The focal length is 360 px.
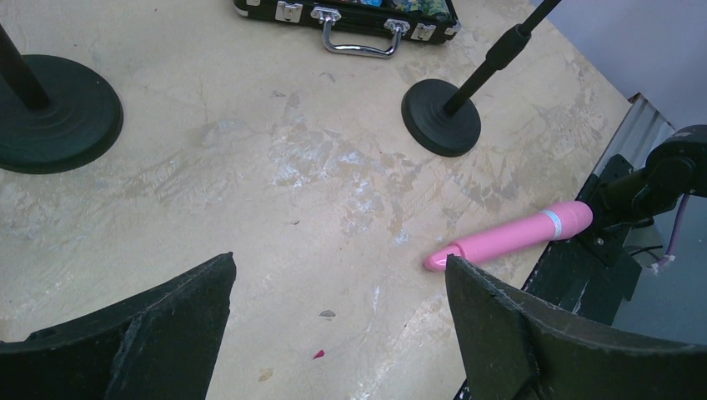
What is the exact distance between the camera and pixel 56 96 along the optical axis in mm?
296

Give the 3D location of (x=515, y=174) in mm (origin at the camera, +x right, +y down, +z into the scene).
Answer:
(209, -38, 477)

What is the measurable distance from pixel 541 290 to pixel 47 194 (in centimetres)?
49.2

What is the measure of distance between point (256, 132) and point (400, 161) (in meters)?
0.163

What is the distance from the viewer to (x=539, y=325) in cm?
7.5

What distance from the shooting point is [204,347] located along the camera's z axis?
116mm

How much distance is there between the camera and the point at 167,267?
0.293m

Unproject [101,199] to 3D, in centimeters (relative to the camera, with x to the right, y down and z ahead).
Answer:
(-21.4, -0.3, 29.4)

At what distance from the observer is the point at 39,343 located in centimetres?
6.3

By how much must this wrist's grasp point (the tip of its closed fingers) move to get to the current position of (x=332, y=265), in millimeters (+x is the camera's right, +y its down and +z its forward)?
(-18, 35, 195)

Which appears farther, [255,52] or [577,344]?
[255,52]

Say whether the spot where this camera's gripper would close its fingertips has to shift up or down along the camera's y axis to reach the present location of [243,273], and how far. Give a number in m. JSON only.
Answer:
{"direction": "down", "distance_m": 0.037}

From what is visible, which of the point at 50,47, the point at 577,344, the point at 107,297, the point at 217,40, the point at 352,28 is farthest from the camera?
the point at 352,28

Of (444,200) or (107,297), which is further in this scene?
(444,200)

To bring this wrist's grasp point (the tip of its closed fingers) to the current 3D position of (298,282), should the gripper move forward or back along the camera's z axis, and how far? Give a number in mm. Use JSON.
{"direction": "forward", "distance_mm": 178}

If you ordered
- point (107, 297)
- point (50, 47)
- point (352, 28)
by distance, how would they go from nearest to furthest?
point (107, 297) < point (50, 47) < point (352, 28)

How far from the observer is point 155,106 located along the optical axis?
34.1 cm

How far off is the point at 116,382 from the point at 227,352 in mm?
234

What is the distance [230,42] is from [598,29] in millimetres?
648

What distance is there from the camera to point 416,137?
17.11 inches

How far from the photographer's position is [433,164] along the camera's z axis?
0.433 metres

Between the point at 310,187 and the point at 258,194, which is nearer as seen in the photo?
the point at 258,194

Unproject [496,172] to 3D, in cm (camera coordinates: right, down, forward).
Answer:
(17.9, -4.0, 46.6)

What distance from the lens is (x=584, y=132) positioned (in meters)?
0.568

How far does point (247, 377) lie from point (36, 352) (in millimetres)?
259

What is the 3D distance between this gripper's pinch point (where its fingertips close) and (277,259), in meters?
0.193

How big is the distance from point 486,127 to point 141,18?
43.0 cm
